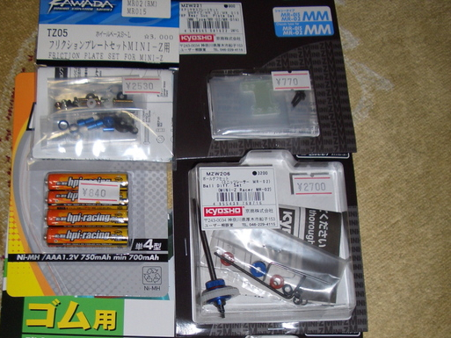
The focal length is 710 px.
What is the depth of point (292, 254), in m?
0.376
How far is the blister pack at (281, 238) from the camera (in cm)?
38.5
